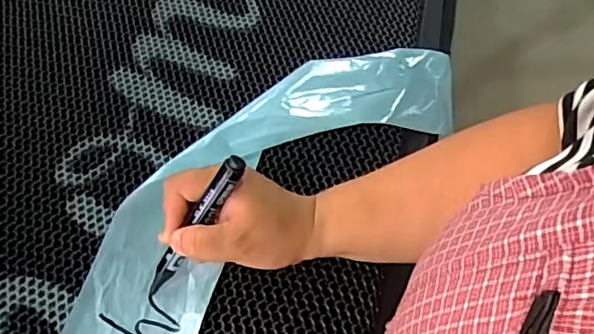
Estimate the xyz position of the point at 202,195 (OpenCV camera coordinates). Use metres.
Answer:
(-0.068, 0.021, 0.403)

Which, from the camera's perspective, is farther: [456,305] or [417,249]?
[417,249]

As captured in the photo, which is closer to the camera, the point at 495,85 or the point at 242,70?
the point at 242,70

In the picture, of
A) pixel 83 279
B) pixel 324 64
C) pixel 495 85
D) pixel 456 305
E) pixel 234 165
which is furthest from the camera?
pixel 495 85

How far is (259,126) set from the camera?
0.49 metres

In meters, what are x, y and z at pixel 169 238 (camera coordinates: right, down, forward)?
(-0.094, 0.052, 0.410)

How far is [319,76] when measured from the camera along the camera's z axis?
547 mm

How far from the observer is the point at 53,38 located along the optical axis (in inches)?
23.85

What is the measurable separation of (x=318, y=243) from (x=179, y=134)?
0.651 feet

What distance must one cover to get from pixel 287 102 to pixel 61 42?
0.879 ft

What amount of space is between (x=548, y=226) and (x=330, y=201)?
20.2 cm

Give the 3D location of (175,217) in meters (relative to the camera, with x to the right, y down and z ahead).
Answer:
(-0.089, 0.037, 0.410)

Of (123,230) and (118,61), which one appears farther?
(118,61)

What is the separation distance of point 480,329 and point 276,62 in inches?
16.42

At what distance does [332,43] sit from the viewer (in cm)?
60.5

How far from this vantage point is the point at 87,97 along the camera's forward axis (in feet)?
1.82

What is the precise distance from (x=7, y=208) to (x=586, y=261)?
0.45 m

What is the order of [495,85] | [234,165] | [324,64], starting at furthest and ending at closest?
[495,85] → [324,64] → [234,165]

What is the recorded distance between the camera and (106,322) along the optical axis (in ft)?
1.40

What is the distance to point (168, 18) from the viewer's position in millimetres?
626

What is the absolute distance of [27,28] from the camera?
0.61 meters

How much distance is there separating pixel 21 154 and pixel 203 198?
22.3 cm

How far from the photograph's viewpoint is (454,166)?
405 mm
